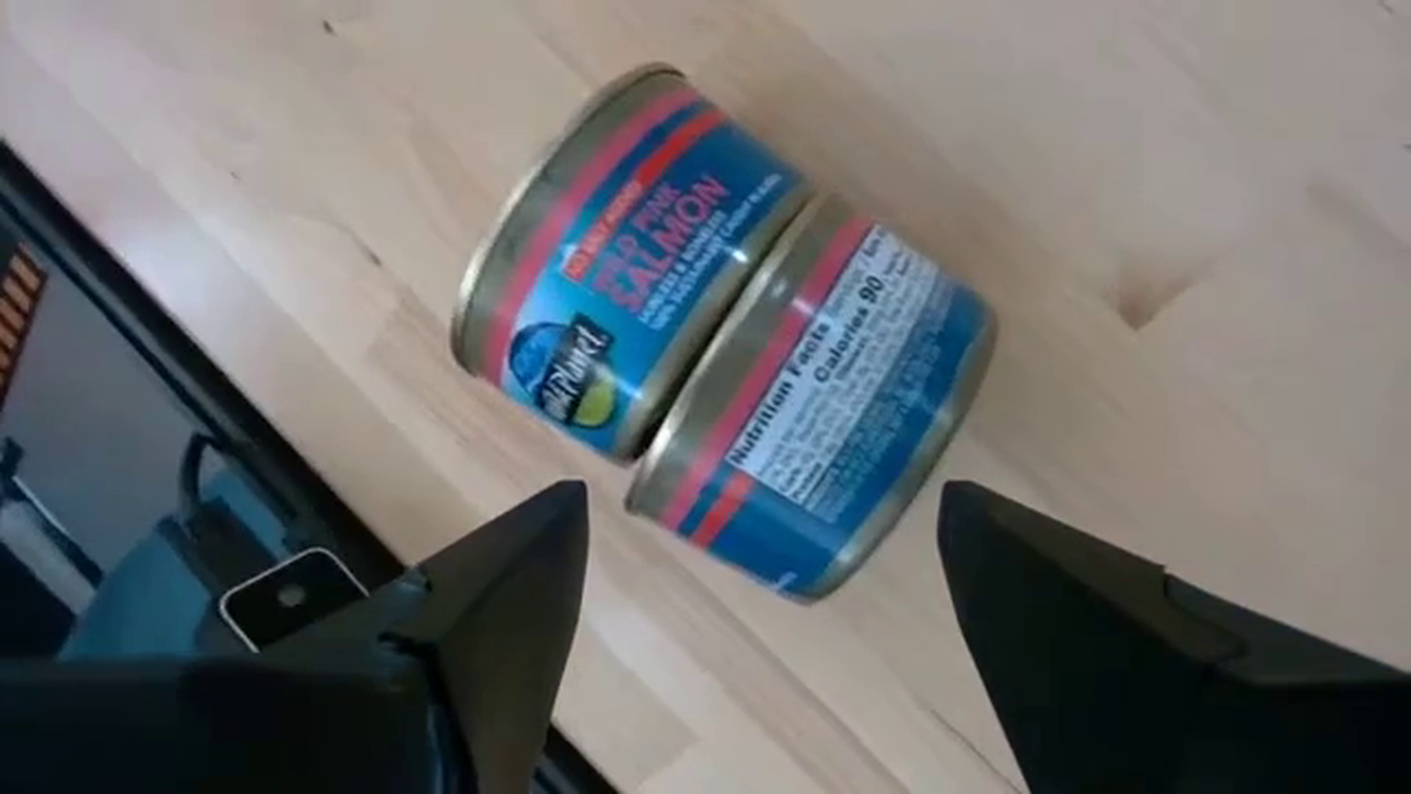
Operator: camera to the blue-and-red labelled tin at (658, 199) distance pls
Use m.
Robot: 0.133 m.
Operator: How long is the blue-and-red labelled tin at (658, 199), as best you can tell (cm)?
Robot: 7.2 cm.
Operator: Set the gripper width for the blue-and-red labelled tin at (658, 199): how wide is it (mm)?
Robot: 44 mm.
